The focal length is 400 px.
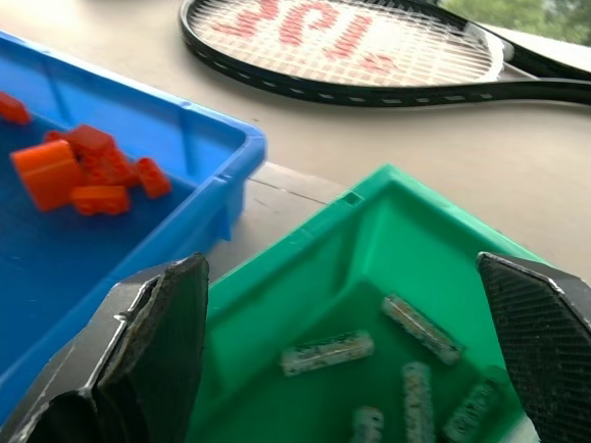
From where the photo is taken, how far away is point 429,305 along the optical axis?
0.21m

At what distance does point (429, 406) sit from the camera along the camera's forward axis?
18.6 cm

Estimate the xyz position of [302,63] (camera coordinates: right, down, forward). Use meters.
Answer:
(0.007, -0.162, 0.411)

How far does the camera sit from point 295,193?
28.4 cm

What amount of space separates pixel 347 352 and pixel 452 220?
82 millimetres

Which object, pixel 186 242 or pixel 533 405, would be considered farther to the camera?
pixel 186 242

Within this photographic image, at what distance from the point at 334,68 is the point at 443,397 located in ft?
1.07

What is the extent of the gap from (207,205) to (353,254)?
0.08 meters

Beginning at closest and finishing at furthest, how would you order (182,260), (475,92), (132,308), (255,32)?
(132,308)
(182,260)
(475,92)
(255,32)

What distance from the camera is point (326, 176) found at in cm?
30.1

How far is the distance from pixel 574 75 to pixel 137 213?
45.3cm

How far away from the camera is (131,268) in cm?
15.8

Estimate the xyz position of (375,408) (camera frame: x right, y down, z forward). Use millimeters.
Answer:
(37, 88, 186)

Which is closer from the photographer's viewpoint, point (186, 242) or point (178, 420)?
point (178, 420)

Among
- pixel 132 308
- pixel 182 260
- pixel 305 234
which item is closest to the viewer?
pixel 132 308

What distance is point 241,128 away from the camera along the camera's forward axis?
0.23m

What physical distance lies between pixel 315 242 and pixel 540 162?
0.27 m

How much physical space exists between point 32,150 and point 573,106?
481mm

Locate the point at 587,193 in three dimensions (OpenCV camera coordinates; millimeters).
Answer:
(230, -22, 312)

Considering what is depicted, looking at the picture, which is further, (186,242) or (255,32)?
(255,32)

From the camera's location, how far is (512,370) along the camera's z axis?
0.09m

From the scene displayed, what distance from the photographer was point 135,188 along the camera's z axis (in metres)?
0.27

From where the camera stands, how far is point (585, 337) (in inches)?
2.47
